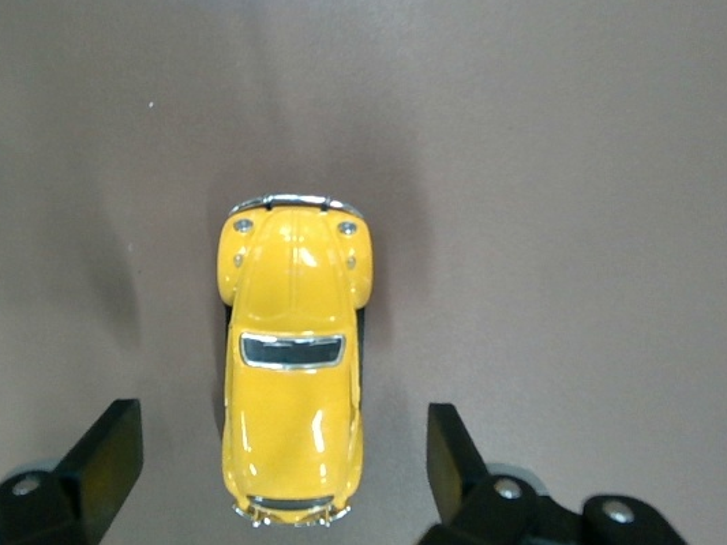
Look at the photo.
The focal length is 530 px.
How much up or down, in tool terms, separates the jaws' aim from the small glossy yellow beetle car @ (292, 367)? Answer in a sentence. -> Go 0.022 meters up.
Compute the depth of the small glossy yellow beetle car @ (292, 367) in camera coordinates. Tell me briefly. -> Depth: 0.147 meters.
